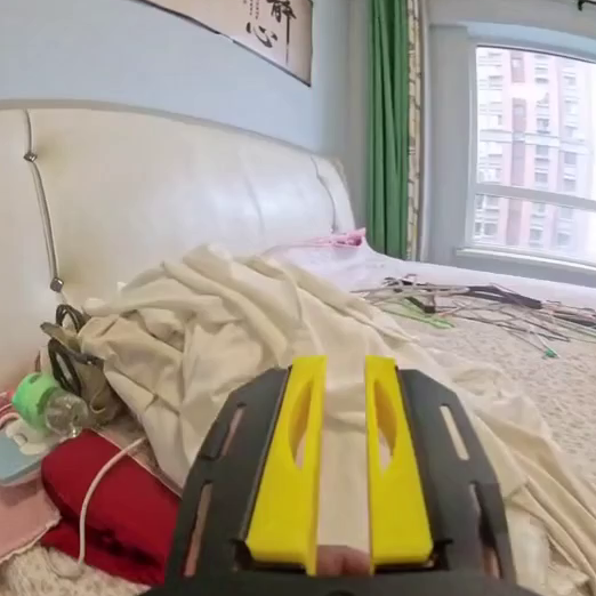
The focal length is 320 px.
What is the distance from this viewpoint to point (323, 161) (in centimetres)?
187.5

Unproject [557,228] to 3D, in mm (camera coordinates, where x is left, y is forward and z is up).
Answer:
(-2089, 2105, 676)

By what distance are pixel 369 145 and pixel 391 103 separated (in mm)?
376

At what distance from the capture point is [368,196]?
250.6cm

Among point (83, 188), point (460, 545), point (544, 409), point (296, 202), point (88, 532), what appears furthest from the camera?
point (296, 202)

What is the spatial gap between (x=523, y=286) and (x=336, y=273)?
91.2 centimetres

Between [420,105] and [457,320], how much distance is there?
1.958 metres

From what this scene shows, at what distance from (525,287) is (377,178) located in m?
1.511

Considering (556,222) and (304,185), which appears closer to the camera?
(304,185)

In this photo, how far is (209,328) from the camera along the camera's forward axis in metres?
0.318

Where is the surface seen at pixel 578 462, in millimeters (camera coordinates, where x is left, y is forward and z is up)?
(-415, 316, -232)

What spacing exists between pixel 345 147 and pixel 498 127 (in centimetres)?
127.9

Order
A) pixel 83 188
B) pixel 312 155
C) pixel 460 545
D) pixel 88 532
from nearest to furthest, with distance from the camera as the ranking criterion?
pixel 460 545 → pixel 88 532 → pixel 83 188 → pixel 312 155

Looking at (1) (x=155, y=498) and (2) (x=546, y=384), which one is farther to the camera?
(2) (x=546, y=384)

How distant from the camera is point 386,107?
2.238 metres

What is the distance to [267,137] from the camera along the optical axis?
152.6 cm

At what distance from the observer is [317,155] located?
1905 millimetres

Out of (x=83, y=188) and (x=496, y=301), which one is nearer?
(x=83, y=188)

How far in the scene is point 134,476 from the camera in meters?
0.293

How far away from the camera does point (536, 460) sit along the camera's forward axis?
27.3 cm

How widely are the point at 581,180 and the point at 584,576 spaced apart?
296.0 cm

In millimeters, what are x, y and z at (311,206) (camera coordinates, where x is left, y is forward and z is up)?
(-54, 1550, 444)

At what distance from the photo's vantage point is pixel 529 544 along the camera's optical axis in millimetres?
184
